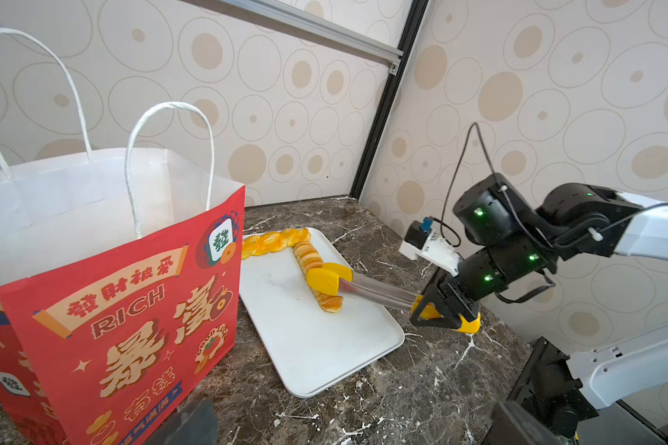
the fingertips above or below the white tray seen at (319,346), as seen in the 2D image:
below
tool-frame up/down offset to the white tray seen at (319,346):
29 cm down
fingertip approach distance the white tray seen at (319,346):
33 cm
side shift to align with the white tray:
6 cm left
